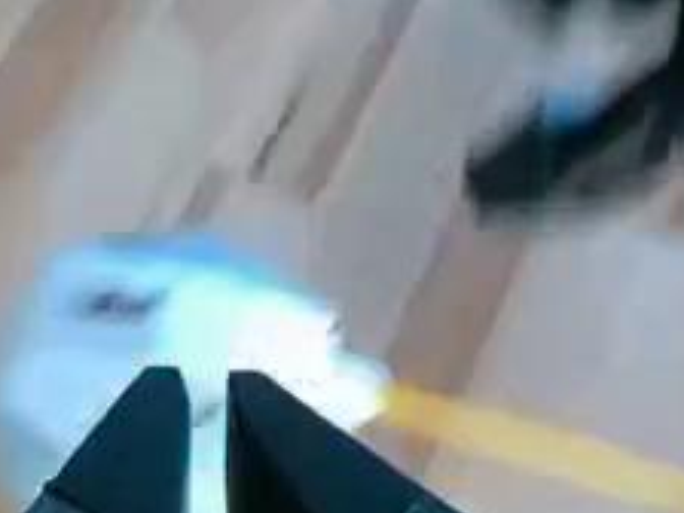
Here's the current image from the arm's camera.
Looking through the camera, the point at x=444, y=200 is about 383 millimetres away.
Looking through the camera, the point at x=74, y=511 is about 69 millimetres away.
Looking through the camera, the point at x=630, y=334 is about 384 millimetres away.
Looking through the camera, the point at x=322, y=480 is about 79 millimetres away.
